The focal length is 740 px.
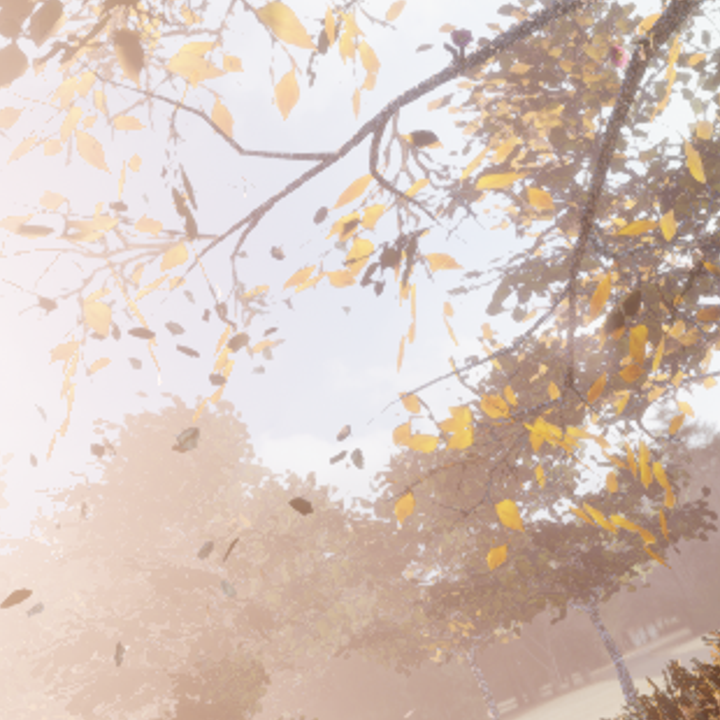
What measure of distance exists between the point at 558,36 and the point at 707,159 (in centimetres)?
962

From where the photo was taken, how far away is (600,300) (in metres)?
14.8

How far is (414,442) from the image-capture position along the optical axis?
15861mm

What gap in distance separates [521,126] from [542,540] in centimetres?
2098

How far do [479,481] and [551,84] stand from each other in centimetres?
2140

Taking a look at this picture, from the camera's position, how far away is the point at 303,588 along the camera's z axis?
144 feet

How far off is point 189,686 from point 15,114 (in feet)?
76.6

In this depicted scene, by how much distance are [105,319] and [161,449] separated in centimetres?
3286

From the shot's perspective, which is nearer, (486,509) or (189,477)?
(486,509)

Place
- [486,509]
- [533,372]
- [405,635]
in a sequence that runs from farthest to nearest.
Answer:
[405,635]
[486,509]
[533,372]

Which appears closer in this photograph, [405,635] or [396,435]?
[396,435]

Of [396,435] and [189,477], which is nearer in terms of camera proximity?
[396,435]

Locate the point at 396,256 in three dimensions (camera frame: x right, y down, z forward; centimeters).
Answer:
(78, -213, 1508)

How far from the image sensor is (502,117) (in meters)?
35.9

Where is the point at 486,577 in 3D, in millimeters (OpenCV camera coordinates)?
(6461, 10832, 37293)

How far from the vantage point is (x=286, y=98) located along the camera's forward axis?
1417 cm

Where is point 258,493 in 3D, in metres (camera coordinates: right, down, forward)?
(-6.96, 9.33, 53.18)

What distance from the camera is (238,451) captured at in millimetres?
49346

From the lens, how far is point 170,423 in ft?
155

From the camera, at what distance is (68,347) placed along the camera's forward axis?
45.7 feet

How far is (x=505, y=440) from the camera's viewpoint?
15641 mm

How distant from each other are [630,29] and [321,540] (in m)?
36.7

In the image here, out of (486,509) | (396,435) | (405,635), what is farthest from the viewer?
(405,635)
